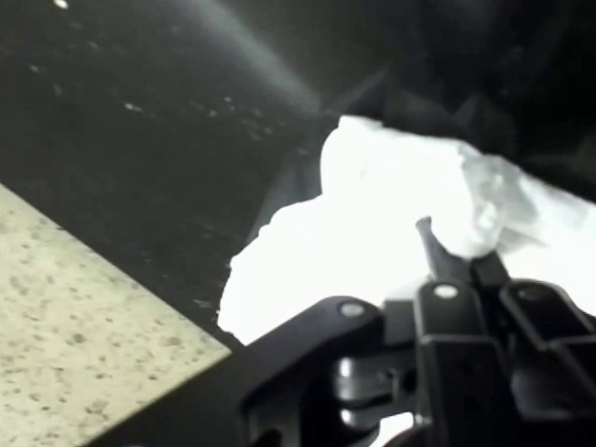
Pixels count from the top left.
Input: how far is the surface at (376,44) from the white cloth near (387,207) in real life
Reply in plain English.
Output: Estimated: 3.8 centimetres.
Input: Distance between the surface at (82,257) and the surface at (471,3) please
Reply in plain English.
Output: That's roughly 19.7 centimetres.
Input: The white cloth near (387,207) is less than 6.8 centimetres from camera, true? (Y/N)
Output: N
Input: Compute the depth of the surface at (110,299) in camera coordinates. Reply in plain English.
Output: Roughly 27.2 centimetres from the viewpoint.
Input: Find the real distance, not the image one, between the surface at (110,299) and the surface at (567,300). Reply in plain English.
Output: Approximately 19.3 centimetres.
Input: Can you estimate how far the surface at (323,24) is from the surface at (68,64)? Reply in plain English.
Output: Around 6.8 centimetres.
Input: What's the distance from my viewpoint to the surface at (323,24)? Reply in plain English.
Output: I'd say 13.6 centimetres.
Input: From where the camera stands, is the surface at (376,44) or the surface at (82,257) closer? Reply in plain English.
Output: Looks like the surface at (376,44).
